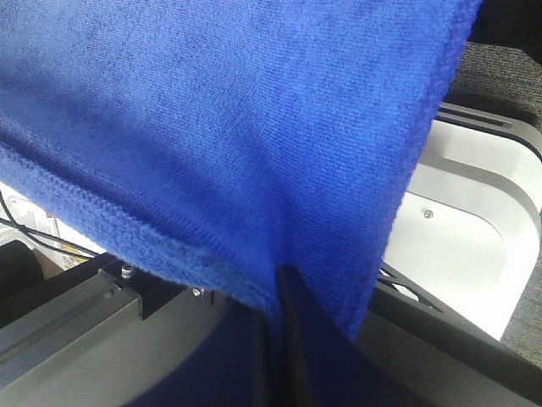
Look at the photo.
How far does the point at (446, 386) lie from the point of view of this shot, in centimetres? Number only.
27.3
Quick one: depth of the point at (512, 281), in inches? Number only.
16.8
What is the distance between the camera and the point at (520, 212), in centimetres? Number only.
42.0
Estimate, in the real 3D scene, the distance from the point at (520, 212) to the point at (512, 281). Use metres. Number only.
0.070
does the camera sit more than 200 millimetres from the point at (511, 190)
yes
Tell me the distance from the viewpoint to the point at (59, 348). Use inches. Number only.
10.4
